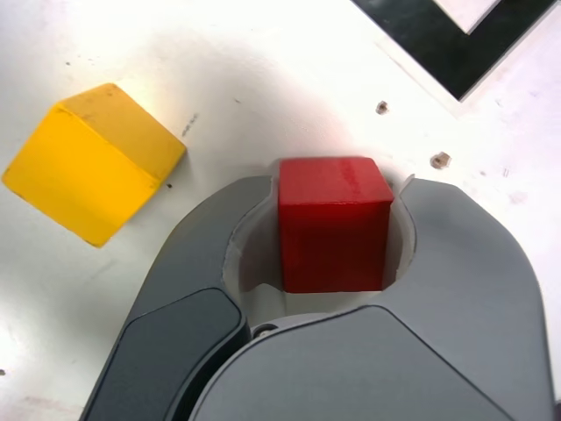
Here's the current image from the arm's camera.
| more remote of the red cube at (333, 220) and pixel (131, 103) | Pixel (131, 103) |
| pixel (323, 329)/pixel (472, 25) closer to camera | Pixel (323, 329) |
| measured depth of pixel (507, 111) | 5.7in |
| d(the red cube at (333, 220), pixel (323, 329)) | 2.2in |
| pixel (146, 35) depth | 5.1in |
| deeper object, pixel (280, 136) vs pixel (88, 126) | Pixel (280, 136) |
| measured distance pixel (131, 103) to pixel (280, 136) | 2.5in |
| true distance pixel (146, 35) to pixel (472, 25) | 4.9in |
